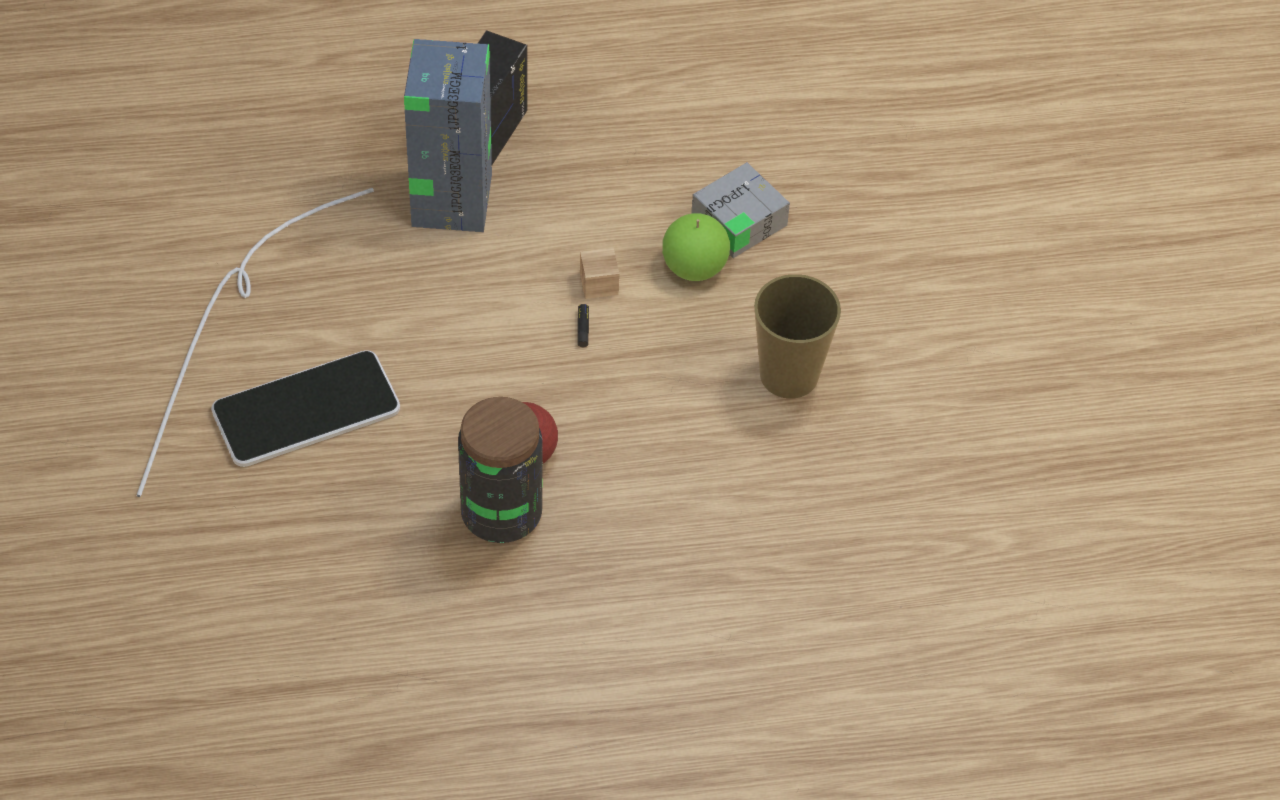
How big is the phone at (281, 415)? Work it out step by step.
Real span ≈ 15.9 cm
Edges: (222, 436), (388, 380)
Span in the image = √((388 - 222)² + (436 - 380)²) = 175 px
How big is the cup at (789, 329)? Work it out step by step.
Real span ≈ 11.2 cm
Edges: (769, 391), (808, 276)
Span in the image = √((808 - 769)² + (391 - 276)²) = 121 px
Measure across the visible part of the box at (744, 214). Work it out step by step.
Real span ≈ 7.2 cm
Edges: (721, 177), (760, 240)
Span in the image = √((760 - 721)² + (240 - 177)²) = 74 px
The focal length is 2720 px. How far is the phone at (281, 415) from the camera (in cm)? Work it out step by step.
Distance from the camera = focal length × real span / span in the image = 2720 × 15.9 / 175 = 247.1 cm
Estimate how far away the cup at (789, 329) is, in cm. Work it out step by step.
Distance from the camera = focal length × real span / span in the image = 2720 × 11.2 / 121 = 251.8 cm
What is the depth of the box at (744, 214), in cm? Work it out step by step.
Distance from the camera = focal length × real span / span in the image = 2720 × 7.2 / 74 = 264.6 cm
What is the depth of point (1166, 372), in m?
2.54
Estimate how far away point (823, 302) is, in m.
2.47
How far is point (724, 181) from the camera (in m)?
2.61
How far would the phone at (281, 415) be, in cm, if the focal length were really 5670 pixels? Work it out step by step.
Distance from the camera = focal length × real span / span in the image = 5670 × 15.9 / 175 = 515.2 cm
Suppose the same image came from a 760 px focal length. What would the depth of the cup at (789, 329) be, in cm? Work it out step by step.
Distance from the camera = focal length × real span / span in the image = 760 × 11.2 / 121 = 70.3 cm
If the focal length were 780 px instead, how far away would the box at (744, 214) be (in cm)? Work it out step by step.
Distance from the camera = focal length × real span / span in the image = 780 × 7.2 / 74 = 75.9 cm
